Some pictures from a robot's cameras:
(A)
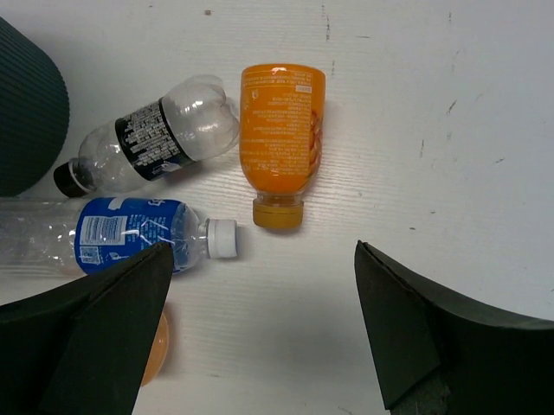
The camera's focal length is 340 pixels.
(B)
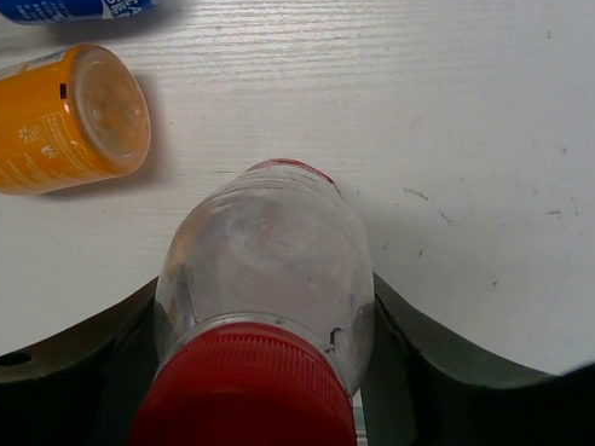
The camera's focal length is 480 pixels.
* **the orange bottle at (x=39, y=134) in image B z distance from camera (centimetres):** 20.7
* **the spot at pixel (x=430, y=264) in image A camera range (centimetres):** 28.0
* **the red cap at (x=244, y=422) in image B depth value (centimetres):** 7.7
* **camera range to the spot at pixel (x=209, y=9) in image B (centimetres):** 26.2
